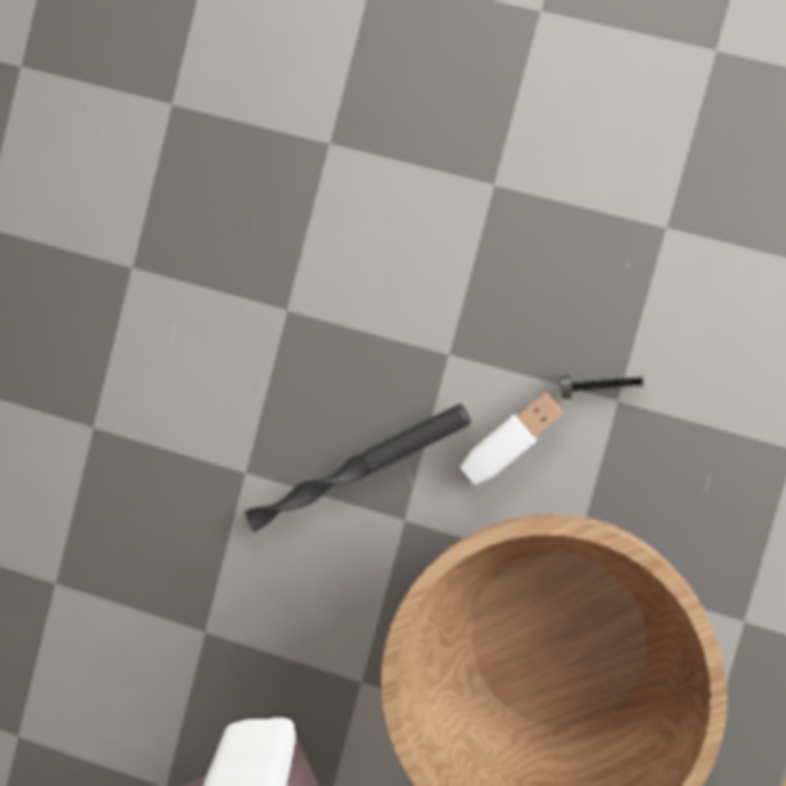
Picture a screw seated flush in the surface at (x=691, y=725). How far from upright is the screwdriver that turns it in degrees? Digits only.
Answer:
82
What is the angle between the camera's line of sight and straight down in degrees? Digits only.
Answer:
13
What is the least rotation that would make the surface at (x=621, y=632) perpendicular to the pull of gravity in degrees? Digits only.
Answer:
0
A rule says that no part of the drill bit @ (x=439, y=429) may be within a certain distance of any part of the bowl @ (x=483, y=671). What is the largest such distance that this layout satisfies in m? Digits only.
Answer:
0.035
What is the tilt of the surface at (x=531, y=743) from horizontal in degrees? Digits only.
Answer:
57
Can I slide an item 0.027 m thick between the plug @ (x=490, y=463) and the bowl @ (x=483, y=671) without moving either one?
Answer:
No.
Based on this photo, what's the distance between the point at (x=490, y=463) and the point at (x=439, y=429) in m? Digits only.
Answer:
0.019
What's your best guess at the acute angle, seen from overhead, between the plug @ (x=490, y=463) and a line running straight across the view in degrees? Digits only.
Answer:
41
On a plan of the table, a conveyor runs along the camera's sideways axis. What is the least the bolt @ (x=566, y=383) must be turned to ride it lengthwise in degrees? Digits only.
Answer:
5
